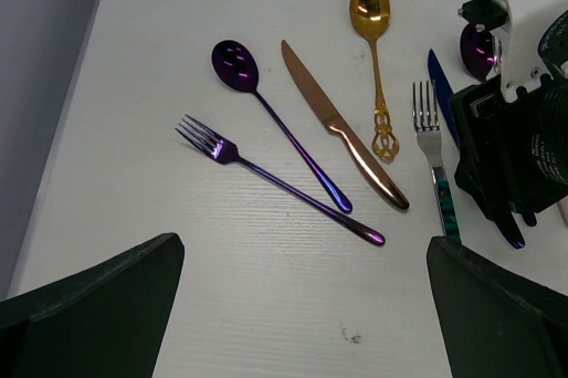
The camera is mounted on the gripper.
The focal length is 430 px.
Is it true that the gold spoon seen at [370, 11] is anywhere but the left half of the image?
yes

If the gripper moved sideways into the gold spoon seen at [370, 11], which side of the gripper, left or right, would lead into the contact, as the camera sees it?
right

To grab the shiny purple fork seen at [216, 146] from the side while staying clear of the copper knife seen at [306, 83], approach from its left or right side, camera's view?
left

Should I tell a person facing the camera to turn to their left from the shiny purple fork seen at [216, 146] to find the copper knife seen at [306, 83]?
yes

